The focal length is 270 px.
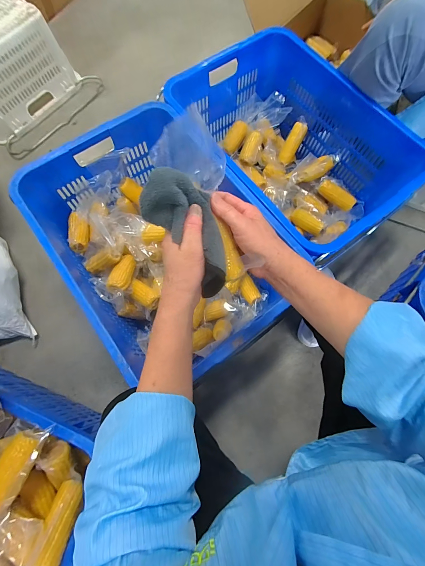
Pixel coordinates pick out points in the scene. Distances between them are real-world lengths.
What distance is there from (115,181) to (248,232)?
0.574 metres

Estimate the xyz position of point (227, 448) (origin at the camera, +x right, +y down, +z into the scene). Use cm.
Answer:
(4.0, 43.7, 70.3)

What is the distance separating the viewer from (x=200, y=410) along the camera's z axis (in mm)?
728

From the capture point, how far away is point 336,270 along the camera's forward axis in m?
0.880

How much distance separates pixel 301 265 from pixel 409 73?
24.83 inches

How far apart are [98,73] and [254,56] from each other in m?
0.663

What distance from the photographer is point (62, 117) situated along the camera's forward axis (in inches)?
41.80

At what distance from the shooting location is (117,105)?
1.024 m

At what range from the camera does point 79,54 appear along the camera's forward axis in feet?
3.494

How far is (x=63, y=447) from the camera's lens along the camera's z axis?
18.06 inches

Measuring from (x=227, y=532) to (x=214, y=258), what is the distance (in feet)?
0.839

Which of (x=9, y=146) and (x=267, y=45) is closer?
(x=267, y=45)

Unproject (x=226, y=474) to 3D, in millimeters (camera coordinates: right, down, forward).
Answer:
(21, 287, 400)

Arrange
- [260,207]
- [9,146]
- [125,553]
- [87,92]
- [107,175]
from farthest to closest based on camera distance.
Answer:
[87,92]
[9,146]
[107,175]
[260,207]
[125,553]

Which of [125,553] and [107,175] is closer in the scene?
[125,553]

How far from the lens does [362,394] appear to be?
0.963 feet

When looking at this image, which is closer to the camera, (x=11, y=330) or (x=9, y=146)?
(x=11, y=330)

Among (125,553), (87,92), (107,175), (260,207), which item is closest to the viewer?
(125,553)

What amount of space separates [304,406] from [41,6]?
1780mm

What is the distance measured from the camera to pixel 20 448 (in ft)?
1.349

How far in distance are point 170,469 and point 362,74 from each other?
2.923 ft

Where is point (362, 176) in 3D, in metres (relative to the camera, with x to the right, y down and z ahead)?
(0.449, -0.317, 0.814)

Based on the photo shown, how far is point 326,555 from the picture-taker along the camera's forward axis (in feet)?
0.526
